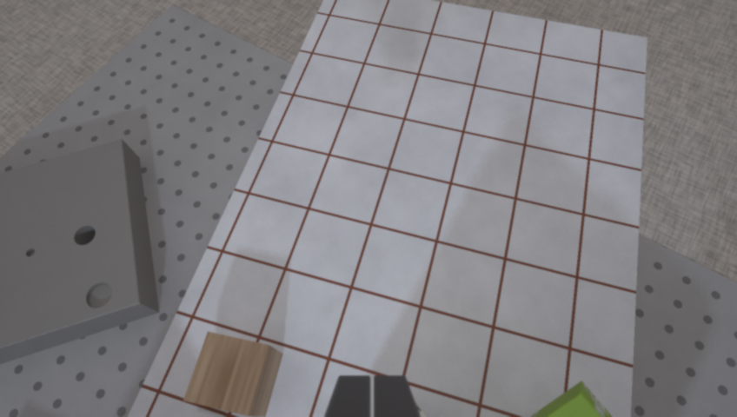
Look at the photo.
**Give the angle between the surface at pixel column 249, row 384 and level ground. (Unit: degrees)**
0

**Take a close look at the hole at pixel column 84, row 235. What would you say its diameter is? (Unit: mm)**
14

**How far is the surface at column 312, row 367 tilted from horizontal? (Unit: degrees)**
0

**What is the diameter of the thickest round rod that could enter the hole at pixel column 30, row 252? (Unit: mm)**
6

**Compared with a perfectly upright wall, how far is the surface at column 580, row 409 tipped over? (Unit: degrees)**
59

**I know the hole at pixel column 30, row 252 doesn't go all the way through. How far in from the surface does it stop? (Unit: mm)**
4

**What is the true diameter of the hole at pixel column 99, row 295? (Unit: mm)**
16

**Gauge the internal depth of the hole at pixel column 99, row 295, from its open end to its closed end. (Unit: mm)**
4

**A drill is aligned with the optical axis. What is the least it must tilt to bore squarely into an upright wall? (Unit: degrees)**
65

